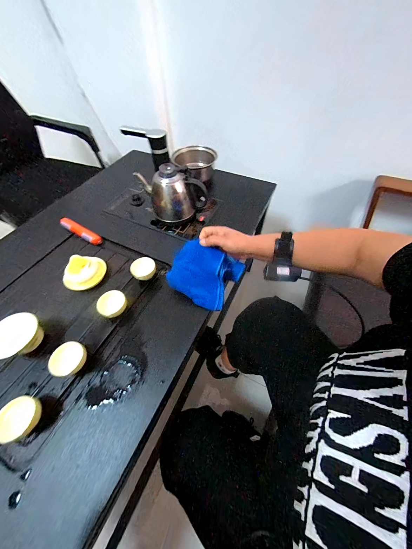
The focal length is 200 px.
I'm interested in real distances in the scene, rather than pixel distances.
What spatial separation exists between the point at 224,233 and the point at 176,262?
0.409 ft

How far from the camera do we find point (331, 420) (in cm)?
23.1

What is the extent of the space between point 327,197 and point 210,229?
713mm

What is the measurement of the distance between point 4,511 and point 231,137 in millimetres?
976

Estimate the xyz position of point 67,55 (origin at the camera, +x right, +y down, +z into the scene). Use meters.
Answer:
(-0.608, -0.960, 0.871)

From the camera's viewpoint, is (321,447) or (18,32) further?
(18,32)

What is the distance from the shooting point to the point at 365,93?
0.41 m

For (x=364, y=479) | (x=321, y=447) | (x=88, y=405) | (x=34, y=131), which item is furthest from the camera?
(x=34, y=131)

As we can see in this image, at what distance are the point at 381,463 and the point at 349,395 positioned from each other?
6.2 cm

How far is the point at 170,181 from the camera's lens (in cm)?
55.7

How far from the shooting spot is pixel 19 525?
0.28m

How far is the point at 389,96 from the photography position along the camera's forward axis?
1.399 feet

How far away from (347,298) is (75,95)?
4.658 feet

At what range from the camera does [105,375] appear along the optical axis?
1.311 ft

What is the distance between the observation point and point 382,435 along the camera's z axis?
192 mm

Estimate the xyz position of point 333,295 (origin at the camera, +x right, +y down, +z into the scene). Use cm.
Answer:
(25.9, 4.2, 40.4)

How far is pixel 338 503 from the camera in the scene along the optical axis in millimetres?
176

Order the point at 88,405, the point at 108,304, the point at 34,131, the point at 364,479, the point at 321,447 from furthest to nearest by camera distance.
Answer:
the point at 34,131
the point at 108,304
the point at 88,405
the point at 321,447
the point at 364,479

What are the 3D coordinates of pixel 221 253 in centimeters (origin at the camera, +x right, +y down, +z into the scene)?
(3.4, -4.7, 45.0)

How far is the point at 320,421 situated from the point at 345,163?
79.2 cm

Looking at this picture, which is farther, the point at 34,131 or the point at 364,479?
the point at 34,131

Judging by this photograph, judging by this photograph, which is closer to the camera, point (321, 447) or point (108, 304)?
point (321, 447)

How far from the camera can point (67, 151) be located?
1.09 metres
